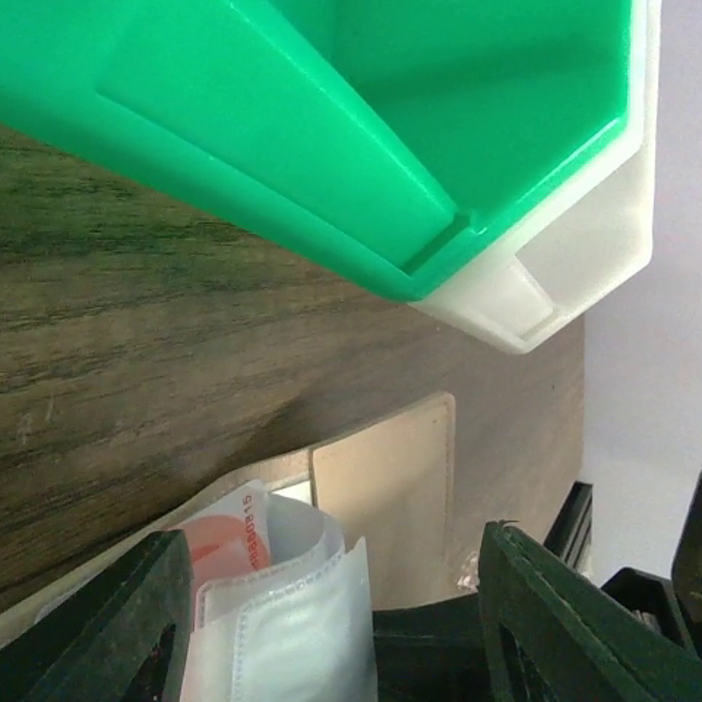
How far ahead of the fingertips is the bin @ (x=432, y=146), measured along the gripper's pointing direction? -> 3.2 in.
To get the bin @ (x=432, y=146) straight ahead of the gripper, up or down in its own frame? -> Up.
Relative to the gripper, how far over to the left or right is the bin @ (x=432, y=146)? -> Right 1.0 in.
